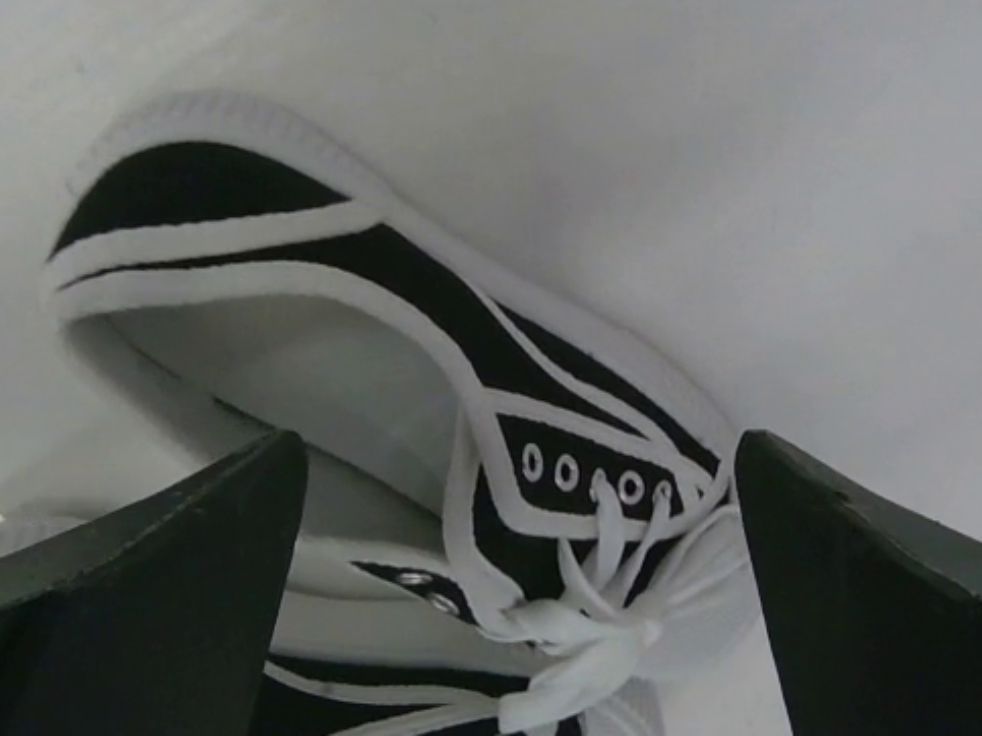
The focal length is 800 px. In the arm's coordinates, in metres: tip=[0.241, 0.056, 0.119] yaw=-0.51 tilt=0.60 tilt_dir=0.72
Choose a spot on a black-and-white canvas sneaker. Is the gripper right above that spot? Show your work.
Black-and-white canvas sneaker: pixel (373, 724)
Spot straight below the gripper: (489, 386)
Offset right in the picture ≈ -0.030 m
Offset up in the picture ≈ -0.104 m
Picture right, in the arm's axes = (cos(yaw), sin(yaw)) = (cos(-0.51), sin(-0.51)) = (0.873, -0.488)
Picture up, in the arm's axes = (-sin(yaw), cos(yaw)) = (0.488, 0.873)
Move = offset right × picture right + offset up × picture up = -0.030 × (0.873, -0.488) + (-0.104) × (0.488, 0.873) = (-0.077, -0.076) m
Target = tip + move = (0.241, 0.056) + (-0.077, -0.076) = (0.164, -0.020) m
Distance to move = √((-0.077)² + (-0.076)²) = 0.108 m
Lined up (within 0.02 m)? 0.108 ≥ 0.02, so no
